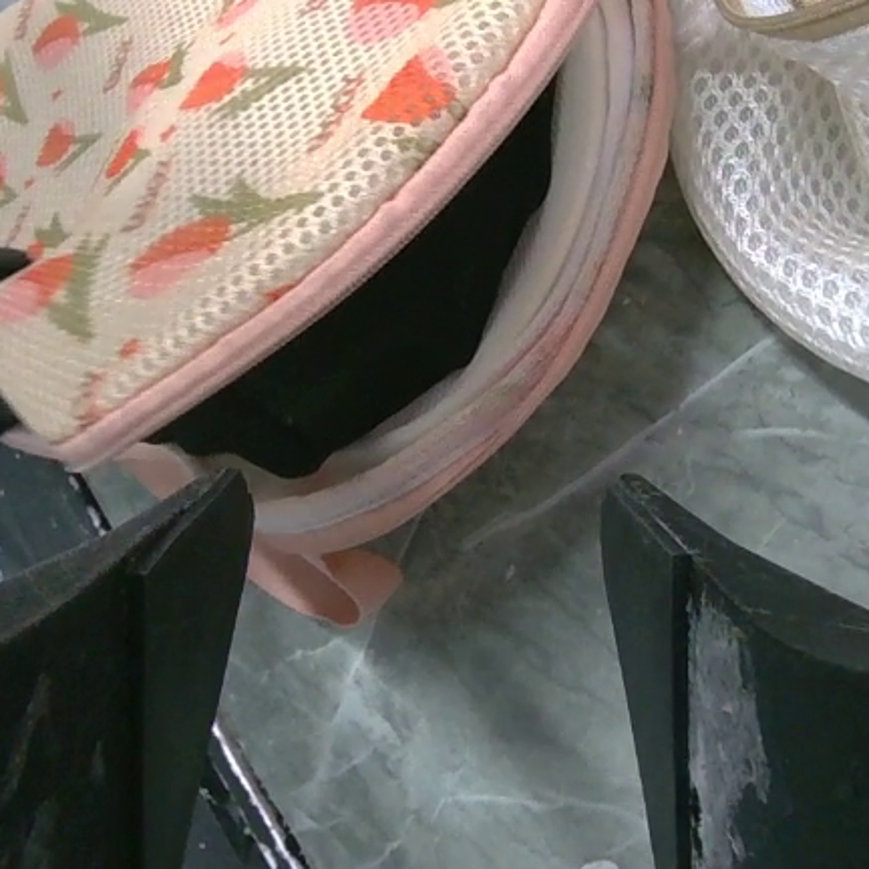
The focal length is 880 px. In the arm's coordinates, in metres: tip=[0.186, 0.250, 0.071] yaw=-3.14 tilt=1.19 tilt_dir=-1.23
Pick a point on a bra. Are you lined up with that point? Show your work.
Bra: pixel (393, 334)
Spot straight below the gripper: (613, 508)
Gap right in the picture: about -0.022 m
Gap up in the picture: about 0.034 m
Picture right, in the arm's axes = (cos(yaw), sin(yaw)) = (cos(-3.14), sin(-3.14)) = (-1.000, -0.002)
Picture up, in the arm's axes = (-sin(yaw), cos(yaw)) = (0.002, -1.000)
Move = gap right * picture right + gap up * picture up = -0.022 * (-1.000, -0.002) + 0.034 * (0.002, -1.000) = (0.022, -0.034) m
New position = tip + move = (0.186, 0.250) + (0.022, -0.034) = (0.208, 0.216) m
Distance to move = sqrt(0.022^2 + (-0.034)^2) = 0.040 m
Lined up (within 0.02 m)? 0.040 >= 0.02, so no
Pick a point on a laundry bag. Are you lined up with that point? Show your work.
Laundry bag: pixel (252, 125)
Spot straight below the gripper: (613, 508)
Gap right in the picture: about -0.042 m
Gap up in the picture: about 0.078 m
Picture right, in the arm's axes = (cos(yaw), sin(yaw)) = (cos(-3.14), sin(-3.14)) = (-1.000, -0.002)
Picture up, in the arm's axes = (-sin(yaw), cos(yaw)) = (0.002, -1.000)
Move = gap right * picture right + gap up * picture up = -0.042 * (-1.000, -0.002) + 0.078 * (0.002, -1.000) = (0.042, -0.078) m
New position = tip + move = (0.186, 0.250) + (0.042, -0.078) = (0.228, 0.172) m
Distance to move = sqrt(0.042^2 + (-0.078)^2) = 0.089 m
Lined up (within 0.02 m)? 0.089 >= 0.02, so no
